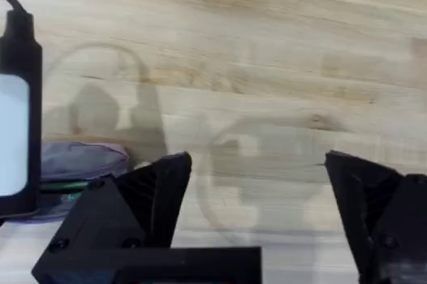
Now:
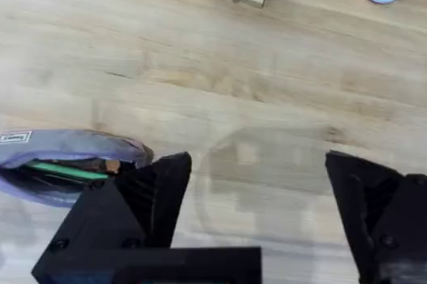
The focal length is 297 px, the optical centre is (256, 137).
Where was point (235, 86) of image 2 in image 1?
[214, 80]
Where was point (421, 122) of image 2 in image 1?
[406, 102]
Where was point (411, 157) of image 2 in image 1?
[398, 139]
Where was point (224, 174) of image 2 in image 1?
[210, 170]
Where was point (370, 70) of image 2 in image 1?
[351, 53]
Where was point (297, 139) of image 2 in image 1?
[281, 129]
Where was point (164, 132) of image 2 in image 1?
[145, 133]
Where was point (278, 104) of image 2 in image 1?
[259, 95]
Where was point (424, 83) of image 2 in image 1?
[407, 63]
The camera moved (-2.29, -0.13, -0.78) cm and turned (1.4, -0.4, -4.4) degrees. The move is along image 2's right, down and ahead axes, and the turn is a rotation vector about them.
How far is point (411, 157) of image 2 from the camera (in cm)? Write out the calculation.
Match in image 1: (398, 139)
Lens distortion: small
With the camera's turn undone = (398, 139) rotated by (-1.4, 0.4, 4.4) degrees = (400, 157)
Shift in x = 400 − 411 = -11 px
Pixels from centre = 400 − 256 = 144 px
Depth = (focal length × move right − pixels from centre × move ahead) / shift = (297 × (-2.29) − 144 × (-0.78)) / (-11) = (-680.13 − (-112.32)) / (-11) = -567.81 / (-11) = 51.6 cm
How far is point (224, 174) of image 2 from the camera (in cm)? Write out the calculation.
Match in image 1: (210, 170)
Lens distortion: small
With the camera's turn undone = (210, 170) rotated by (-1.4, 0.4, 4.4) degrees = (209, 174)
Shift in x = 209 − 224 = -15 px
Pixels from centre = 209 − 256 = -47 px
Depth = (focal length × move right − pixels from centre × move ahead) / shift = (297 × (-2.29) − (-47) × (-0.78)) / (-15) = (-680.13 − 36.66) / (-15) = -716.79 / (-15) = 47.8 cm
